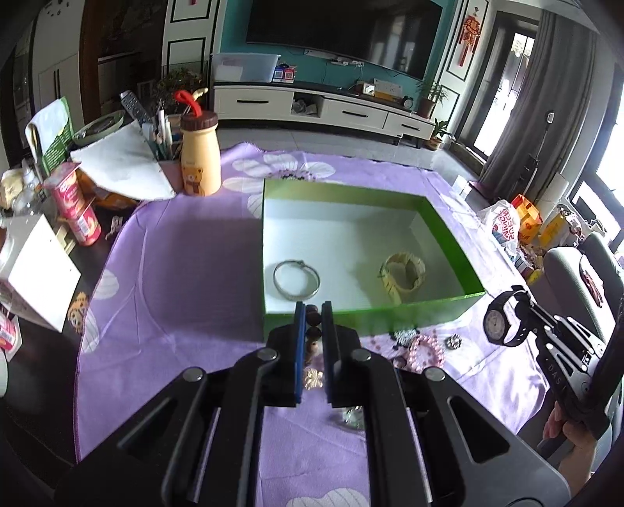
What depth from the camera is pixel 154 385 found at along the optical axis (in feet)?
0.57

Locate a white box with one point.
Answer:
(33, 273)

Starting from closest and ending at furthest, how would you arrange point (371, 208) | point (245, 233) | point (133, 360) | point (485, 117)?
point (133, 360)
point (245, 233)
point (371, 208)
point (485, 117)

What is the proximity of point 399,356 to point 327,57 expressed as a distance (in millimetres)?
2190

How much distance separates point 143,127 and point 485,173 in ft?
8.66

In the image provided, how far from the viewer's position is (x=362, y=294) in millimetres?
304

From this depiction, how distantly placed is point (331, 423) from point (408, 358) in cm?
12.2

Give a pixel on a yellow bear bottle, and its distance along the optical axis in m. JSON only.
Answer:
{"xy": [200, 154], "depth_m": 0.330}

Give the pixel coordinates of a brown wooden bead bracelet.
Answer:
(312,332)

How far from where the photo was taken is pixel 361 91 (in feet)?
5.87

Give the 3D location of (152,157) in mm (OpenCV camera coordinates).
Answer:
(-274, -153, 324)

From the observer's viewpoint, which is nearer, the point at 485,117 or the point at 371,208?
the point at 371,208

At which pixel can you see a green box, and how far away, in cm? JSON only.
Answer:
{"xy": [390, 319], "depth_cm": 23.4}

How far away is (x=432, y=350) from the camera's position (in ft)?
0.86

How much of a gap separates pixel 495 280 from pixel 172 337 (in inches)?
21.66

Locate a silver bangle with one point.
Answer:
[296,279]

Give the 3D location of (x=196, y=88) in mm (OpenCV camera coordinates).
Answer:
(-873, -1199, 1368)

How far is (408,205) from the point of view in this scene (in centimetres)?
39.0

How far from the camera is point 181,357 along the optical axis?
203 millimetres

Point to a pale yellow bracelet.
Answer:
[403, 275]

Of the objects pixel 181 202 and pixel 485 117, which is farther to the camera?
pixel 485 117

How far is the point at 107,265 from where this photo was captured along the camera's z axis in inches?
9.68

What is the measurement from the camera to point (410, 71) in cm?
170.3
